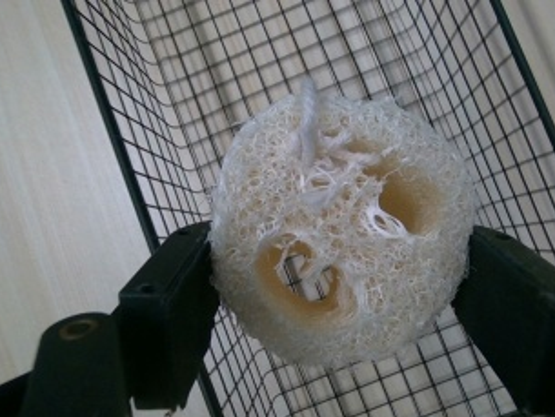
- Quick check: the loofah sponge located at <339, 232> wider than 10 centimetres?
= Nope.
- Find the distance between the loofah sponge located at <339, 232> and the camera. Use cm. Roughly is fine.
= 8
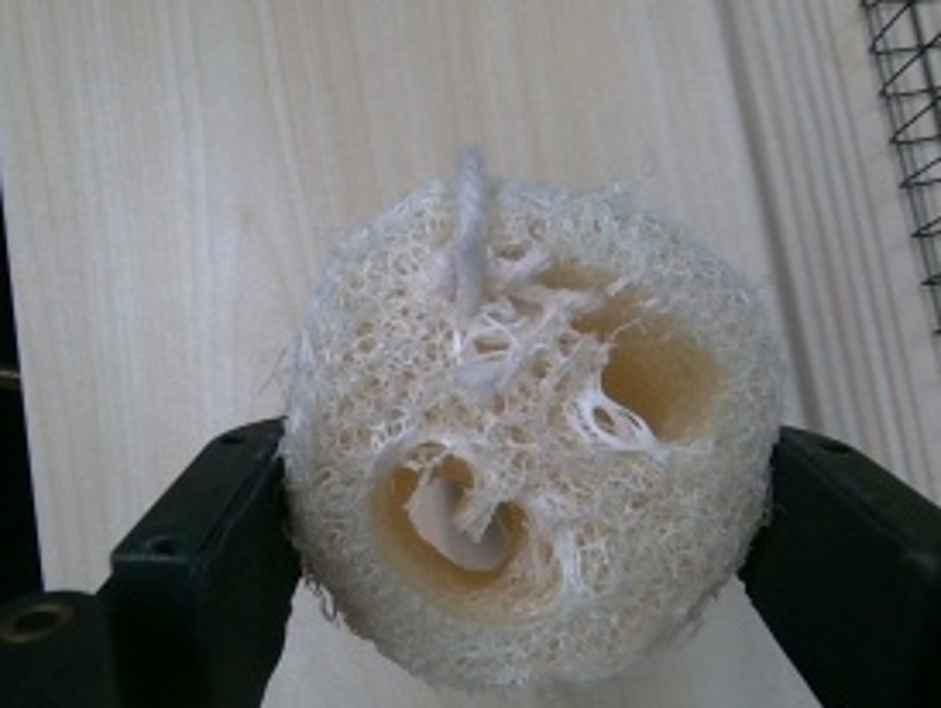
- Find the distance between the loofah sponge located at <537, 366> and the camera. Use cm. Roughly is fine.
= 8
